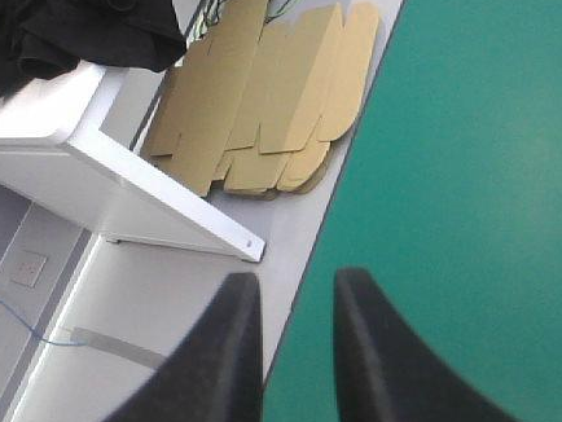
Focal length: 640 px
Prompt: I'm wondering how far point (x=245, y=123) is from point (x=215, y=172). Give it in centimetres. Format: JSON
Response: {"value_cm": 11.8}

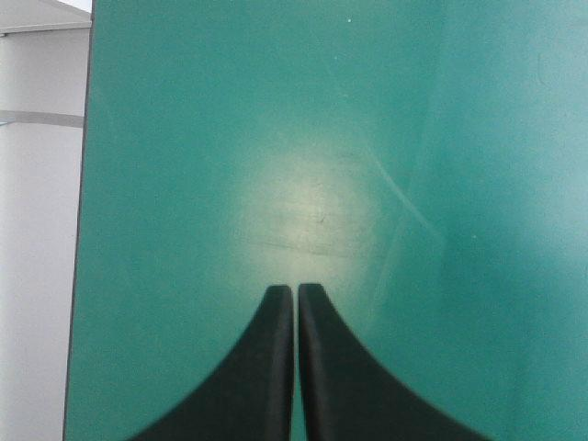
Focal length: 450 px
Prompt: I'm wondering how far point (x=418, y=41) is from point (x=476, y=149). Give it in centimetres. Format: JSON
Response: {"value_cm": 5.0}

